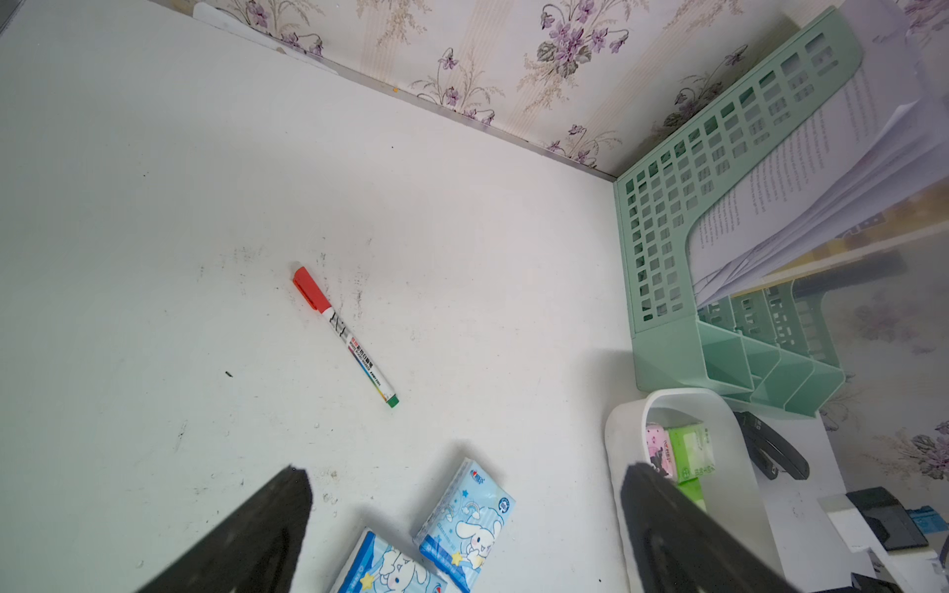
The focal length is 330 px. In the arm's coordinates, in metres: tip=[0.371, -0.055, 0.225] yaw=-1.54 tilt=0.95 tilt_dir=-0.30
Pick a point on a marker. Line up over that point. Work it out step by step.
Marker: pixel (304, 282)
Spot straight below the gripper: (359, 457)
Gap right in the picture ≈ -0.066 m
Gap up in the picture ≈ 0.133 m
Picture right, in the arm's axes = (cos(yaw), sin(yaw)) = (cos(-1.54), sin(-1.54)) = (0.031, -1.000)
Picture up, in the arm's axes = (-sin(yaw), cos(yaw)) = (1.000, 0.031)
Move = gap right × picture right + gap up × picture up = -0.066 × (0.031, -1.000) + 0.133 × (1.000, 0.031) = (0.131, 0.070) m
Target = tip + move = (0.371, -0.055) + (0.131, 0.070) = (0.502, 0.015) m
Length of the move = √(0.131² + 0.070²) = 0.149 m
Lined up before moving (within 0.02 m)? 0.149 ≥ 0.02, so no
